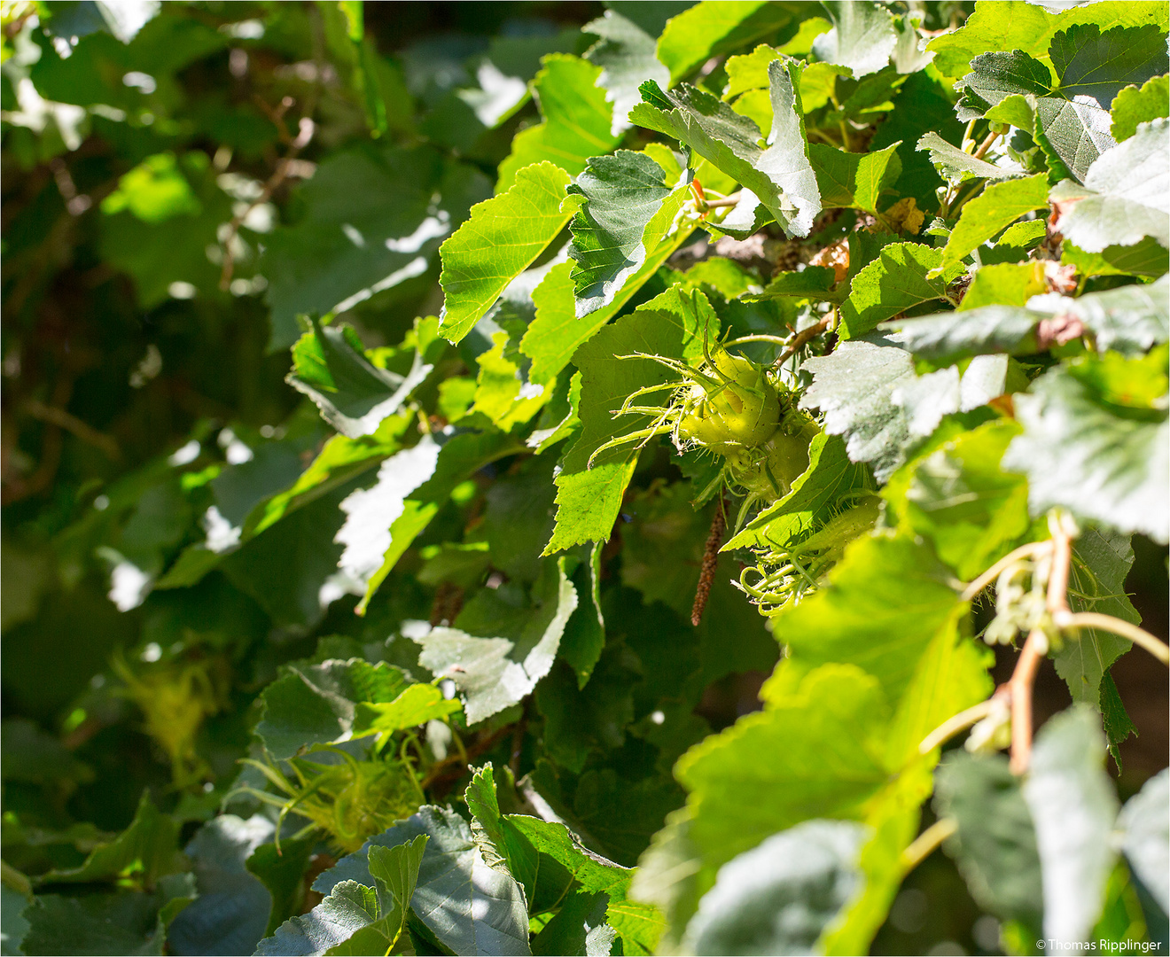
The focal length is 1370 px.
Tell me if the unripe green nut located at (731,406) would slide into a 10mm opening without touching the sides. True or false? False
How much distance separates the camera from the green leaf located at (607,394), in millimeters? Roughly 314mm.
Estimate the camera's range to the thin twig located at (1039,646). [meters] 0.225m or so.
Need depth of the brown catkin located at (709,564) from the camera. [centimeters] Depth: 32.5cm.
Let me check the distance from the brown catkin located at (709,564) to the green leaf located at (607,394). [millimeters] ~48mm
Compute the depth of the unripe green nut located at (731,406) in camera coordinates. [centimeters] Depth: 29.5cm.
